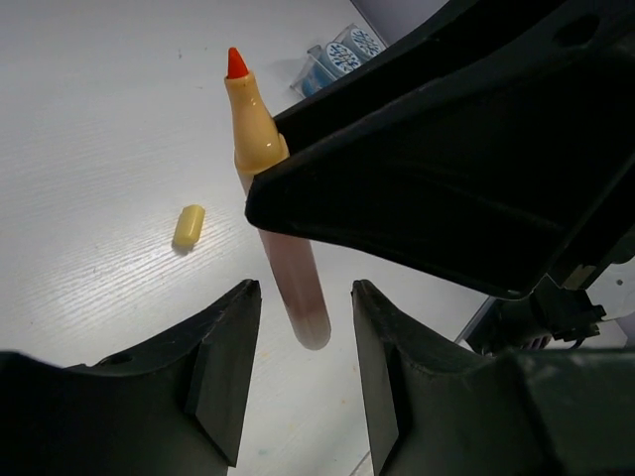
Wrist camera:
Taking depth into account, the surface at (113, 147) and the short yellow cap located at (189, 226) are 0.11m apart.
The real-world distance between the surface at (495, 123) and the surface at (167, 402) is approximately 0.08m.
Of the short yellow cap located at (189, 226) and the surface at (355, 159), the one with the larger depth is the short yellow cap located at (189, 226).
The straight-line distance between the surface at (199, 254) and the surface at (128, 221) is 0.07m.
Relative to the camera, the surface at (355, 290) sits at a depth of 0.13m.
